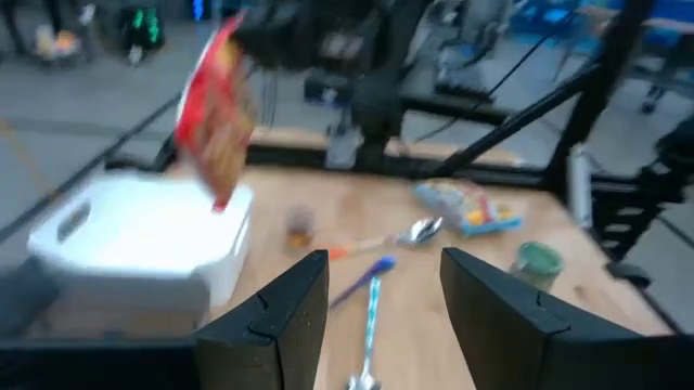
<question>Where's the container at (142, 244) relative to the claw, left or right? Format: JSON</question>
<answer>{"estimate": "left"}</answer>
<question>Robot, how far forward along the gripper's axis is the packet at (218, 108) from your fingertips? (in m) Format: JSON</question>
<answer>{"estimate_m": 0.180}</answer>
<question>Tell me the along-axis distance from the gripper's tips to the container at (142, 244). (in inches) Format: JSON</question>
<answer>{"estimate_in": 12.0}</answer>
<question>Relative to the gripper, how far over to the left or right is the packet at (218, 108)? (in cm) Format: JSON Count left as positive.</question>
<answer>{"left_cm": 11.2}</answer>
